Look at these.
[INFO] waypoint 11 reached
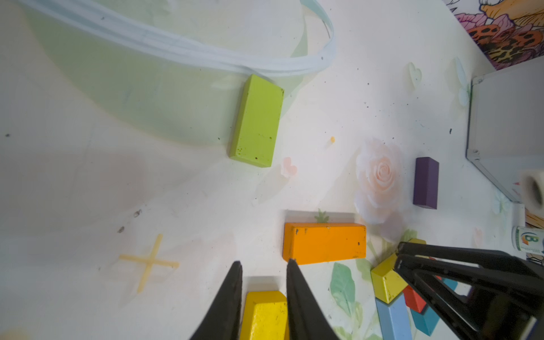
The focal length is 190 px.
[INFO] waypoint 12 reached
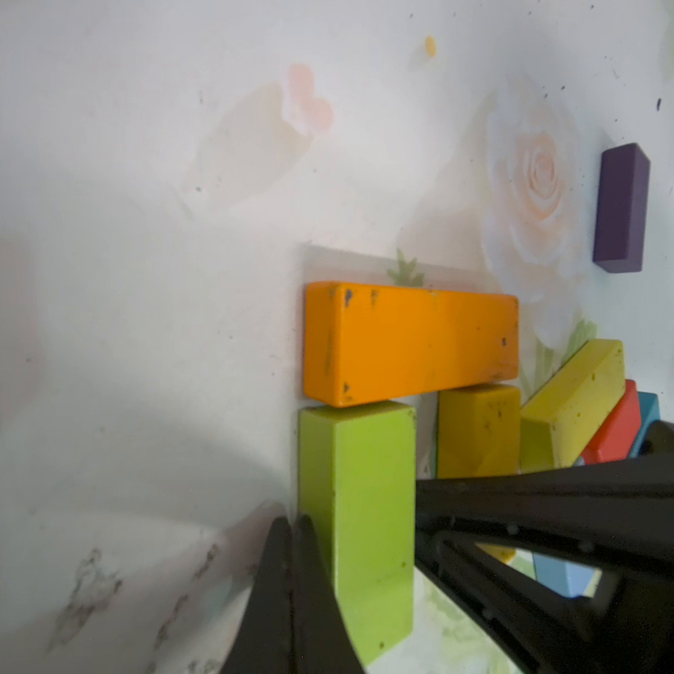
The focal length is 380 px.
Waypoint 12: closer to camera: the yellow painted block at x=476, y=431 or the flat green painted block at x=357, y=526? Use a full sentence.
Comparing the yellow painted block at x=476, y=431 and the flat green painted block at x=357, y=526, the smaller distance from the camera belongs to the flat green painted block.

